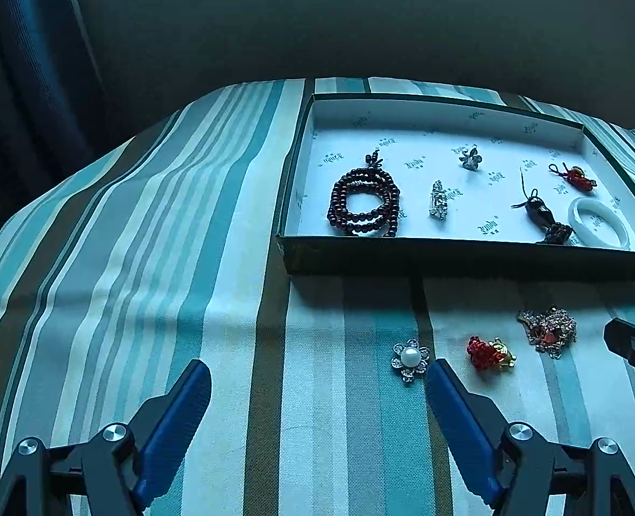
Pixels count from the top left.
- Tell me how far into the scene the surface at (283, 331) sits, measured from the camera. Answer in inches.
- Around 7.1 in.
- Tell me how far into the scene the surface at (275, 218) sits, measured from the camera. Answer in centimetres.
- The depth is 24.4 cm.
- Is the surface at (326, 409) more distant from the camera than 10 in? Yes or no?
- No
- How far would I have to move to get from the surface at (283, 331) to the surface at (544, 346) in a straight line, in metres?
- Straight line: 0.155 m.
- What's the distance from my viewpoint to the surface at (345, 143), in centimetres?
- Estimated at 30.4 cm.
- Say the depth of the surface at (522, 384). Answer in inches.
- Looks like 5.8 in.
